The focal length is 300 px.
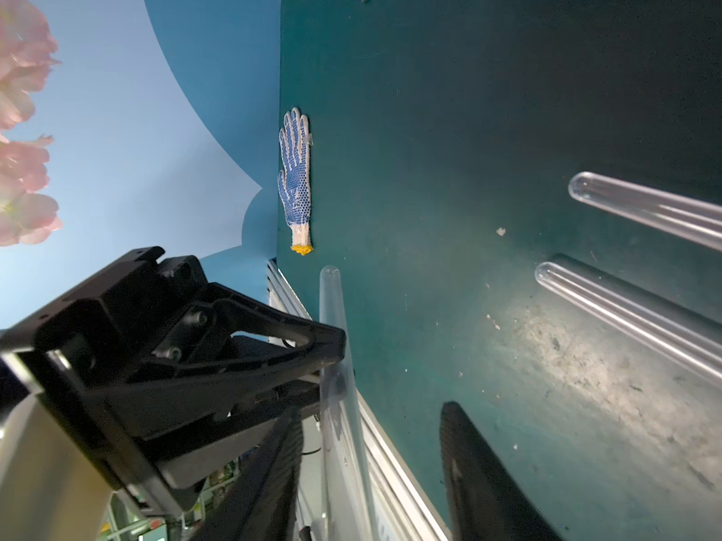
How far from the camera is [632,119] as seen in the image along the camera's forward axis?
136mm

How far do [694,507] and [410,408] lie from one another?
19.6cm

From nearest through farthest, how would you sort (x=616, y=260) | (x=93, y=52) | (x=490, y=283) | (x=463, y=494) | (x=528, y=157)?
(x=463, y=494) < (x=616, y=260) < (x=528, y=157) < (x=490, y=283) < (x=93, y=52)

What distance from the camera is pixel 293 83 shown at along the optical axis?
1.534ft

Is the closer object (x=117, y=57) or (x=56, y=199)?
(x=117, y=57)

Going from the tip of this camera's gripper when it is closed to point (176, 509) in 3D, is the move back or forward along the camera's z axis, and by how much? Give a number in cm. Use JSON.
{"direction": "forward", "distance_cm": 3.8}

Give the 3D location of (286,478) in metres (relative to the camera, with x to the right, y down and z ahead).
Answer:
(-0.019, 0.048, 0.079)

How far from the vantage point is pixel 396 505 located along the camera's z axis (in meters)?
0.348

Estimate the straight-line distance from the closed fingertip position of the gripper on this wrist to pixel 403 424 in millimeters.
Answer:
246

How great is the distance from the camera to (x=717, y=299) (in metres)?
0.123

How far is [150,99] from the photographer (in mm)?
490

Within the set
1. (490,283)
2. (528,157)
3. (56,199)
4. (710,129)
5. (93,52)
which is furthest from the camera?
(56,199)

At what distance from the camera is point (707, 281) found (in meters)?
0.124

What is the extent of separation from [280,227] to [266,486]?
562 mm

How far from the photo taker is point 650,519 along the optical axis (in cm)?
15.3

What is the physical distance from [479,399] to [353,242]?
20.5 cm

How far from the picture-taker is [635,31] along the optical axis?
130 millimetres

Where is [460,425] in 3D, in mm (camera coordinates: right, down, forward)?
(26, 37, 80)

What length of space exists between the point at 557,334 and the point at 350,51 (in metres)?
0.323

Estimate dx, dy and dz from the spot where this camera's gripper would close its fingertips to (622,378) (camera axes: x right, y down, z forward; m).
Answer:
(0.130, 0.005, 0.057)

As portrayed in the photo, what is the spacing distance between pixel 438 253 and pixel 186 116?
0.518m

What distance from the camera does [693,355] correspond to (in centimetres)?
13.1

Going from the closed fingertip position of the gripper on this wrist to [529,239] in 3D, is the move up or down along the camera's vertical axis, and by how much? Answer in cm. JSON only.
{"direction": "up", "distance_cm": 6.4}

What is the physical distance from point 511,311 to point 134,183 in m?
0.632

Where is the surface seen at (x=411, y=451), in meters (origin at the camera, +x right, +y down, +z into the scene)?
(0.051, 0.167, 0.313)

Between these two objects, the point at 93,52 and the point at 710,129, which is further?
the point at 93,52

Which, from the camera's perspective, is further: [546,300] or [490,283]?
[490,283]
